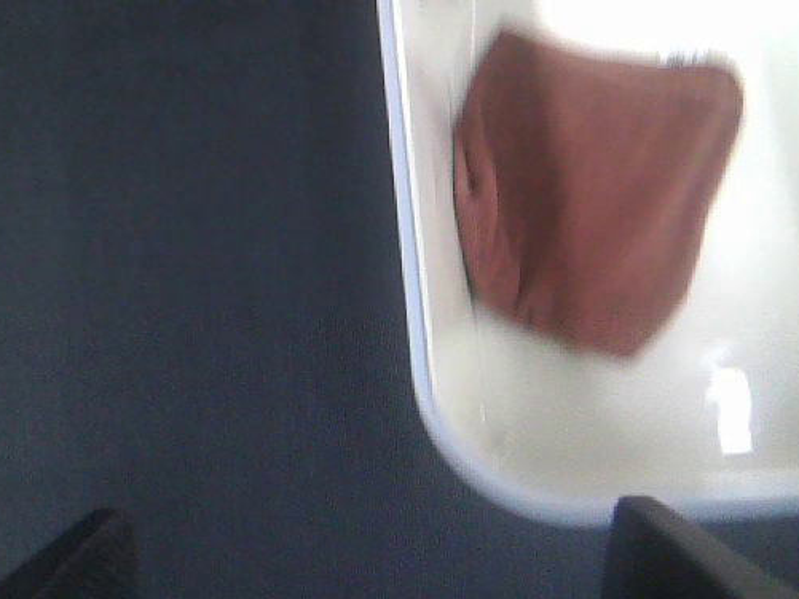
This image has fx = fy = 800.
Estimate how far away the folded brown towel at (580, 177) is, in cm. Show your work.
Physical size ≈ 16.9 cm
Edges: (533, 330), (617, 58)
Size in the image = √((617 - 533)² + (330 - 58)²) = 285 px
Depth = focal length · physical size / size in the image = 800 · 16.9 / 285 = 47.4 cm
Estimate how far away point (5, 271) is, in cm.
50.7
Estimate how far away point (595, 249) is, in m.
0.436
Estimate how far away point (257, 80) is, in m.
0.504
